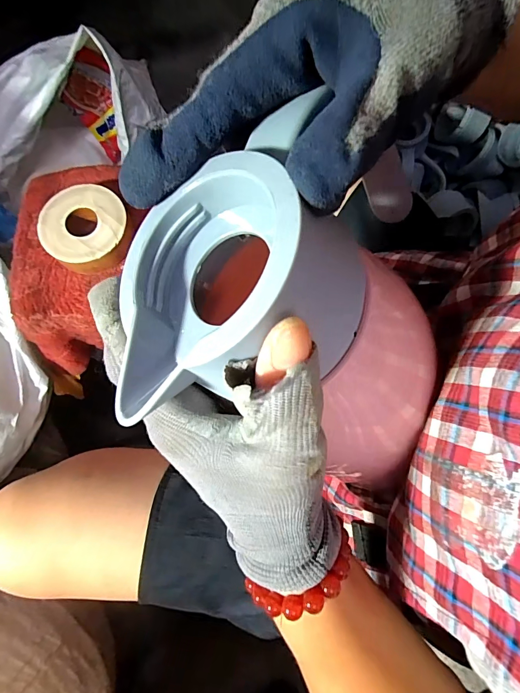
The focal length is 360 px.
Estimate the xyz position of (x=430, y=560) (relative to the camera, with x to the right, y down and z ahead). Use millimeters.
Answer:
(86, 109, 182)

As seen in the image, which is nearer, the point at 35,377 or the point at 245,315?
the point at 245,315

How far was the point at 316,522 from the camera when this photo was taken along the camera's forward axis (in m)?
0.169

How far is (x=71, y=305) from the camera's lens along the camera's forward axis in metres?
0.417

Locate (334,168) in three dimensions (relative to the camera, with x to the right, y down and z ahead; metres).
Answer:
(0.023, -0.055, 0.111)

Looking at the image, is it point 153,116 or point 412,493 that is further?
point 153,116

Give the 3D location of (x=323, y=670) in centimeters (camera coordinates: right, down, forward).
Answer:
(3.2, 16.2, 18.0)

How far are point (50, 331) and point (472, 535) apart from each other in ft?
1.497

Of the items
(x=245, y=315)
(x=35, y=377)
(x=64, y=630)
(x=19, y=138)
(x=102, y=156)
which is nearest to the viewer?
(x=245, y=315)

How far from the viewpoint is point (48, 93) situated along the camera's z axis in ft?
1.962

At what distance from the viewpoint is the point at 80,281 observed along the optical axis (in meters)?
0.425

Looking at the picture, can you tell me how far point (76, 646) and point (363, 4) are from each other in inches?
22.37

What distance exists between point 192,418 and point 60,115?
1004 millimetres

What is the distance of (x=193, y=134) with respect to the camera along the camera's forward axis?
0.438 ft

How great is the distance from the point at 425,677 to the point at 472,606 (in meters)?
0.086

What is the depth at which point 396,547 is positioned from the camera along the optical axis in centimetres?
21.8

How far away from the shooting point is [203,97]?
12.9 cm

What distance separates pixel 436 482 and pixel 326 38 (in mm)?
193

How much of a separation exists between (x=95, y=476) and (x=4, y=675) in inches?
7.49

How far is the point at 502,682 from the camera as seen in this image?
138mm

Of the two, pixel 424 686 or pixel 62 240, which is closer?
pixel 424 686

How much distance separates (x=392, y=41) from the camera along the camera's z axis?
126mm

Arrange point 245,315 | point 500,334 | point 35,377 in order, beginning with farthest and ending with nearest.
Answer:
1. point 35,377
2. point 500,334
3. point 245,315
